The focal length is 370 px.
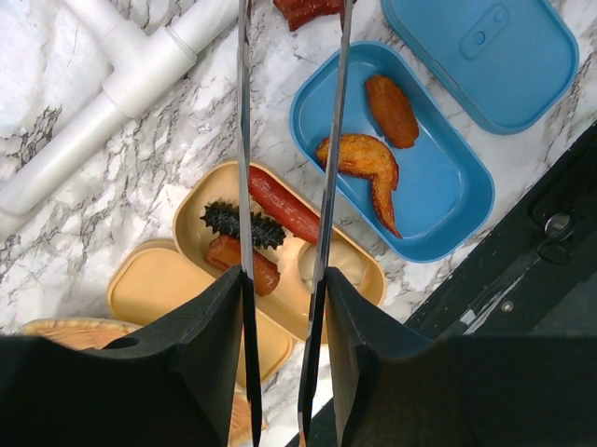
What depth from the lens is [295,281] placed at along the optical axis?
0.354 metres

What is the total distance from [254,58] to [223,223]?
5.49 inches

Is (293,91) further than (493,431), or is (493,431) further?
(293,91)

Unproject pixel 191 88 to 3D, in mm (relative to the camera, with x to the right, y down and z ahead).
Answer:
(-91, -115, 302)

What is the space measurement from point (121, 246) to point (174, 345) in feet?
0.988

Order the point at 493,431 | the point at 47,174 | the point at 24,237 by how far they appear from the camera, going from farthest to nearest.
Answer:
the point at 24,237 > the point at 47,174 > the point at 493,431

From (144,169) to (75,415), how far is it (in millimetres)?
306

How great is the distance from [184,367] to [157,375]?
1.2 cm

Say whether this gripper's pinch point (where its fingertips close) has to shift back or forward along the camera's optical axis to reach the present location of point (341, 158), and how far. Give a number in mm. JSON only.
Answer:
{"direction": "forward", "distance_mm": 154}

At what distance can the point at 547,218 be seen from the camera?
35.9 cm

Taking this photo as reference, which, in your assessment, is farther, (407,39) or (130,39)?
(407,39)

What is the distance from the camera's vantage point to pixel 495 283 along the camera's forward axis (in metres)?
0.383

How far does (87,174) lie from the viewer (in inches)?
12.39

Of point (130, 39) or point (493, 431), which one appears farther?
point (130, 39)

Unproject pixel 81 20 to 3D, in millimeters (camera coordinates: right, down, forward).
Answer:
(-159, -150, 261)

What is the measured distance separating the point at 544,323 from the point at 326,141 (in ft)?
1.053

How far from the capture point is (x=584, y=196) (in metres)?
0.352

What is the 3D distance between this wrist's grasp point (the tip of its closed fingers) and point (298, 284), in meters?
0.209

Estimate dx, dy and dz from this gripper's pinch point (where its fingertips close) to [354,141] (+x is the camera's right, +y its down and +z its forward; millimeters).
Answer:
(51, -91, 154)

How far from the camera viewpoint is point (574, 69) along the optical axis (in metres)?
0.311

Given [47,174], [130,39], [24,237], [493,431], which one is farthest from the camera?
[24,237]

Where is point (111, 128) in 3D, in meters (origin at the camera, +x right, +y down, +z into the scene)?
(-0.151, -0.079, 0.288)

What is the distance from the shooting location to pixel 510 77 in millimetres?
313

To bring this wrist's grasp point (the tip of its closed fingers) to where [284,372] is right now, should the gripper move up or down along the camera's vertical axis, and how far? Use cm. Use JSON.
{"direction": "down", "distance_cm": 13.7}

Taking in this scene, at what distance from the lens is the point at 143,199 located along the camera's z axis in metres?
0.325

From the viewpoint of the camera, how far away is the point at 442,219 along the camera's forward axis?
347 millimetres

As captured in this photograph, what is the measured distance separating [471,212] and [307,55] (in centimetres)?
19.9
